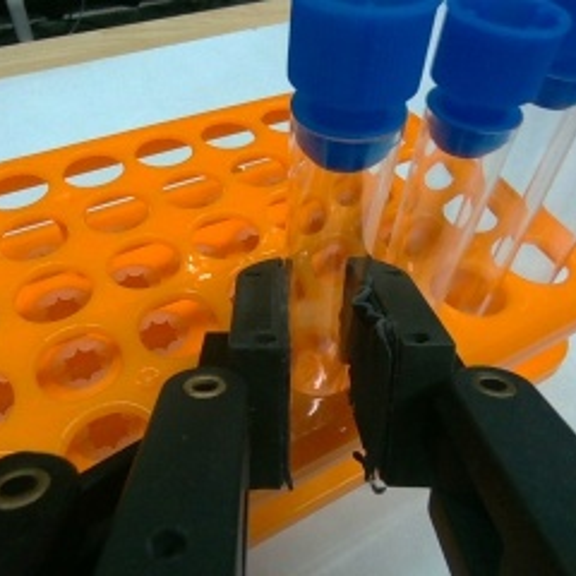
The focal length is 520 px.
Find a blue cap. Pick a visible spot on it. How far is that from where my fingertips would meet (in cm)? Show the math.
Where the fingertips would meet: at (313, 323), depth ≈ 11.4 cm
Blue cap: at (358, 42), depth ≈ 4.7 cm
Ahead = object depth - fingertip depth = 4.7 - 11.4 = -6.7 cm
Right of the fingertips ≈ -0.1 cm
Down from the fingertips ≈ -3.0 cm
Distance = √(ahead² + right² + down²) = √((-6.7)² + (-0.1)² + (-3.0)²) = 7.3 cm
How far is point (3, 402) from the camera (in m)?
0.109
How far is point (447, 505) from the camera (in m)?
0.070
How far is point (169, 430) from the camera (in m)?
0.062
